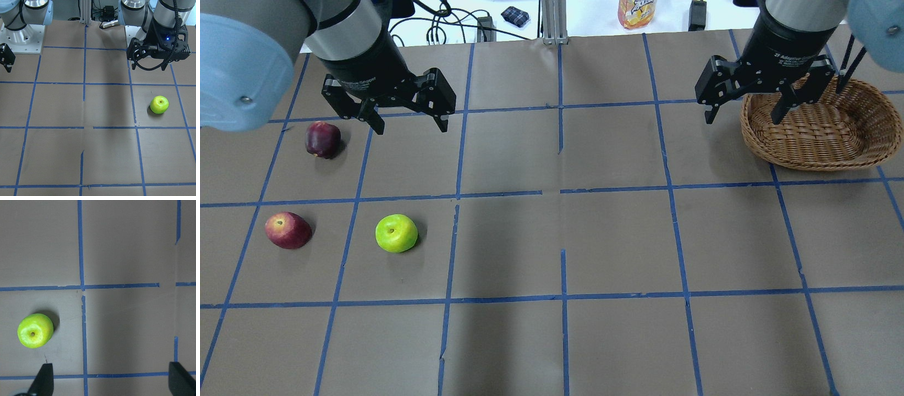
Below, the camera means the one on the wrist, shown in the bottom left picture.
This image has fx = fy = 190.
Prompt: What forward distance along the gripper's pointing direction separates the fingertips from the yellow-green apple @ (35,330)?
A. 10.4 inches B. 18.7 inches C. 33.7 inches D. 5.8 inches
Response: A

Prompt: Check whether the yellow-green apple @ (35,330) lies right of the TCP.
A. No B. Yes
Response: A

